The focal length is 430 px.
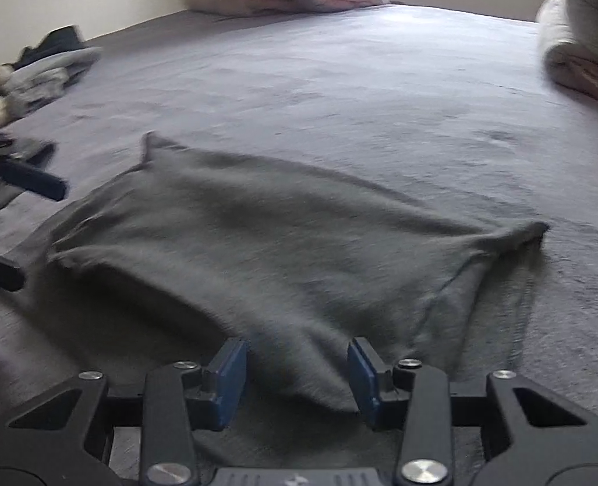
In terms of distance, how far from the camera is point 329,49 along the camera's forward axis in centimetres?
84.0

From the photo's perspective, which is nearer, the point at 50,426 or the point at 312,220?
the point at 50,426

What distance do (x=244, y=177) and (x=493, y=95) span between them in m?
0.429

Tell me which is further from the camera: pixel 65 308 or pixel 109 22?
pixel 109 22

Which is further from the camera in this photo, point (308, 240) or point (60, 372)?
point (308, 240)

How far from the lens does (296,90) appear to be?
60.9cm

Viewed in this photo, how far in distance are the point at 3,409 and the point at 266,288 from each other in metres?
0.184

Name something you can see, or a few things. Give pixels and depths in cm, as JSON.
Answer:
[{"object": "grey garment", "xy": [291, 249], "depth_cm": 28.7}]

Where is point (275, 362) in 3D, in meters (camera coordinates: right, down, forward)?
(-0.012, 0.059, 0.208)

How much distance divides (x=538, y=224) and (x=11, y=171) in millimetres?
376

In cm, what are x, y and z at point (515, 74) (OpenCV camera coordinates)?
(39.4, -30.6, 67.4)

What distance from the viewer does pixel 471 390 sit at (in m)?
0.086

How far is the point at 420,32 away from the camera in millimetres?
1011

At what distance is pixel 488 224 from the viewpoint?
29.1 cm

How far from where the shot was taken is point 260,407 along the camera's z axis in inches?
7.84

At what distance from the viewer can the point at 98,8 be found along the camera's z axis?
1726 mm

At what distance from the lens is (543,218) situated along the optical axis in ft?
1.044

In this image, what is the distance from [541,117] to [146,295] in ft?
1.721
